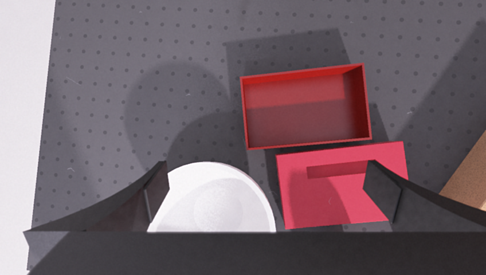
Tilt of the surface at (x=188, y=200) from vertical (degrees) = 51
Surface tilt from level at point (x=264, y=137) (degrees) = 0
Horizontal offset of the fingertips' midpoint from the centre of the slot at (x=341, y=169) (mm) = 81
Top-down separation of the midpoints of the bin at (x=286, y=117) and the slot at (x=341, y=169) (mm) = 76
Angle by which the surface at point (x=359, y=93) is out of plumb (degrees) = 0
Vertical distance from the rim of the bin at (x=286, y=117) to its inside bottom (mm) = 26
